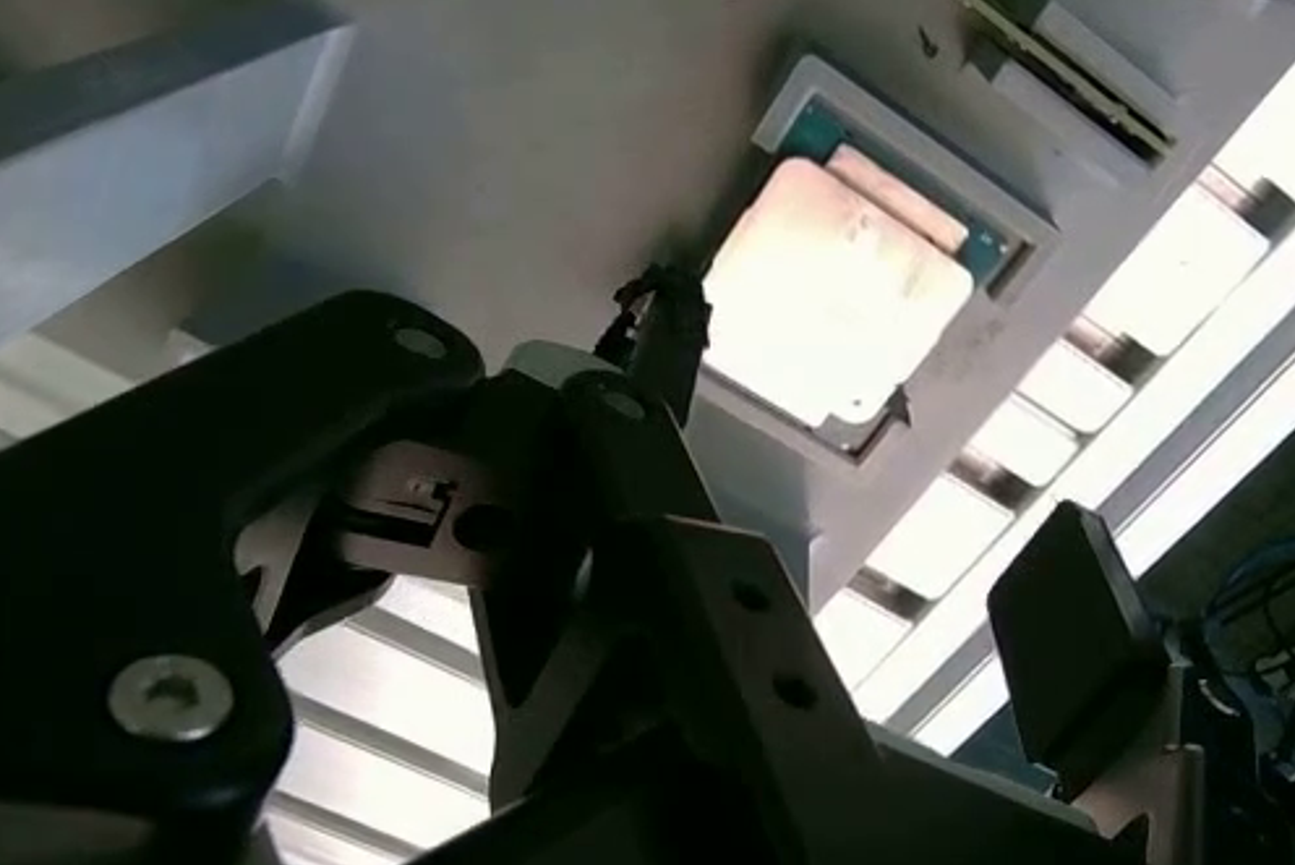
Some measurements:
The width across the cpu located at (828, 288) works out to 43 mm.
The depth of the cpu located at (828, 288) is 189 mm.
